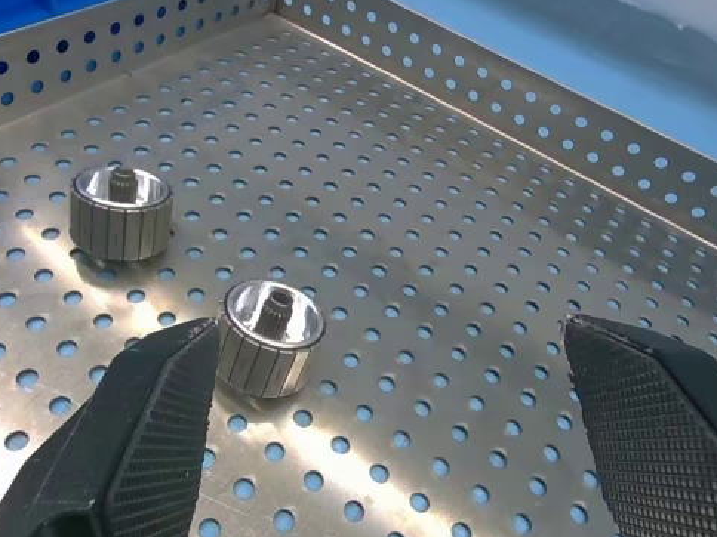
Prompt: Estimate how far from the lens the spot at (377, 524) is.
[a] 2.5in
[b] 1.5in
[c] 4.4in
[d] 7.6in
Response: [d]

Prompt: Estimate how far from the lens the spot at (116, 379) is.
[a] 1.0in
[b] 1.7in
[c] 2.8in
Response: [c]

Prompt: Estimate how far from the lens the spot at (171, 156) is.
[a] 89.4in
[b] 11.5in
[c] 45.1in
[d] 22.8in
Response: [b]

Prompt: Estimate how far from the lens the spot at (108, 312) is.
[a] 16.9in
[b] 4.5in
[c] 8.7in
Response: [c]

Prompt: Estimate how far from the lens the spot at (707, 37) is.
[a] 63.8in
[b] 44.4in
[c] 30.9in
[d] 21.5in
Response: [d]

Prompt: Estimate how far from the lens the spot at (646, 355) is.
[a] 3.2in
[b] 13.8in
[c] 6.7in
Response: [a]

